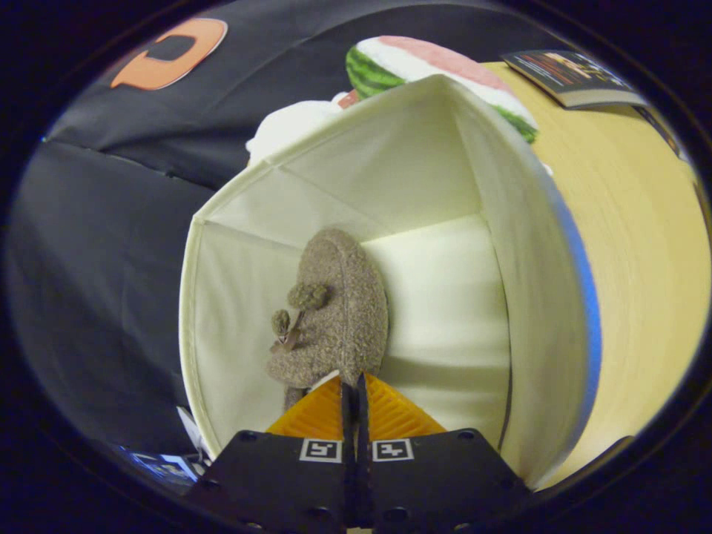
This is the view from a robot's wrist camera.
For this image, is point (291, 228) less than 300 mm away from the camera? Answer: yes
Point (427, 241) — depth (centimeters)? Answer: 20.6 cm
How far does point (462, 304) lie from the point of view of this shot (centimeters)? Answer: 17.7 cm
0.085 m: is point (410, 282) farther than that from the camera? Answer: yes
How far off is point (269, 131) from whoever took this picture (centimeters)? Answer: 24.9 cm
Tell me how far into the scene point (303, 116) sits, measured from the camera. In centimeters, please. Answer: 23.0 cm
